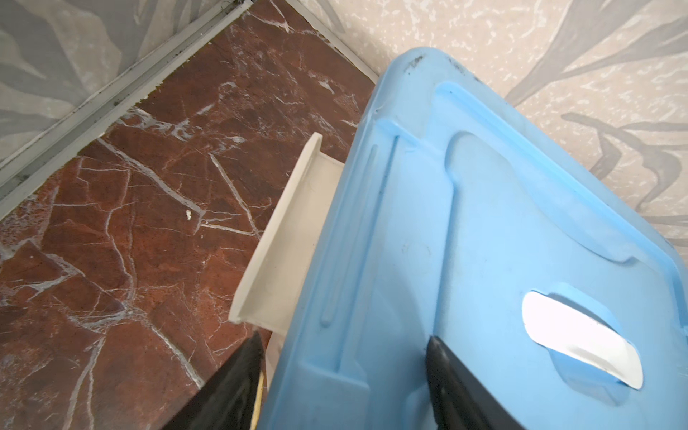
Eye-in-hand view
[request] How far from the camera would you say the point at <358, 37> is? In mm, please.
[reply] That's 365 mm.
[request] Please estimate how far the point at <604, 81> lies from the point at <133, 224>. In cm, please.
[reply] 51.8 cm or so.
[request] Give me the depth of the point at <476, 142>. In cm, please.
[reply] It's roughly 15.1 cm from the lens.
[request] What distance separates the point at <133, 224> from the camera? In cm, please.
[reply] It's roughly 21.4 cm from the lens.
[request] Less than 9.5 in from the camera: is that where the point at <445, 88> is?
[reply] yes
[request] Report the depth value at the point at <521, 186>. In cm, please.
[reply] About 16.1 cm.
